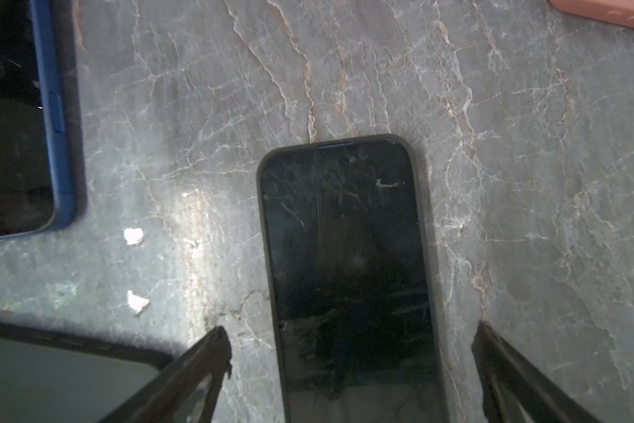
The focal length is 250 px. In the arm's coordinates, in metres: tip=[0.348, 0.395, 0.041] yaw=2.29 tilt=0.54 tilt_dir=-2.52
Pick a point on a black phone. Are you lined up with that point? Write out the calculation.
Black phone: at (346, 256)
Spot straight below the gripper: (344, 322)
Error right in the picture ≈ 0.001 m
Error up in the picture ≈ 0.028 m
Picture right, in the arm's axes = (cos(yaw), sin(yaw)) = (cos(2.29), sin(2.29)) = (-0.659, 0.752)
Picture up, in the arm's axes = (-sin(yaw), cos(yaw)) = (-0.752, -0.659)
Move = error right * picture right + error up * picture up = 0.001 * (-0.659, 0.752) + 0.028 * (-0.752, -0.659) = (-0.022, -0.018) m
Goal = tip + move = (0.348, 0.395) + (-0.022, -0.018) = (0.326, 0.377) m
Distance to move = sqrt((-0.022)^2 + (-0.018)^2) = 0.028 m
Lined up (within 0.02 m)? 0.028 >= 0.02, so no
